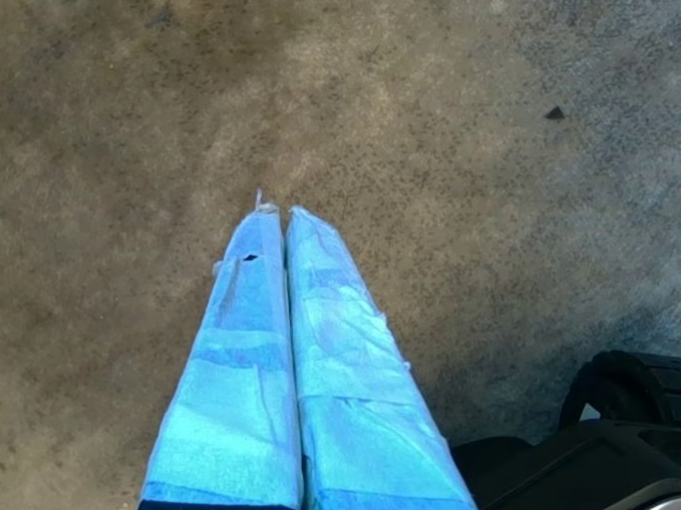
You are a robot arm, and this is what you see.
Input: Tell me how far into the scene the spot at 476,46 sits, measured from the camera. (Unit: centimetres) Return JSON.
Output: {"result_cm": 52.6}
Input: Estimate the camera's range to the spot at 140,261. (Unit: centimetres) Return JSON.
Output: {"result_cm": 51.8}
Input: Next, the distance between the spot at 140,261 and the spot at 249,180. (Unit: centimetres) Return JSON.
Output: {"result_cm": 11.2}
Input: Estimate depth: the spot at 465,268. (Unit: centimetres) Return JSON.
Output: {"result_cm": 56.5}
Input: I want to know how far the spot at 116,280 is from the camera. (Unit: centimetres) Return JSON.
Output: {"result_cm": 51.8}
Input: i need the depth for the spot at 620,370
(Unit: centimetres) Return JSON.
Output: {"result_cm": 54.2}
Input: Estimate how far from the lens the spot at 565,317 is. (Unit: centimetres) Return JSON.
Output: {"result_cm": 59.0}
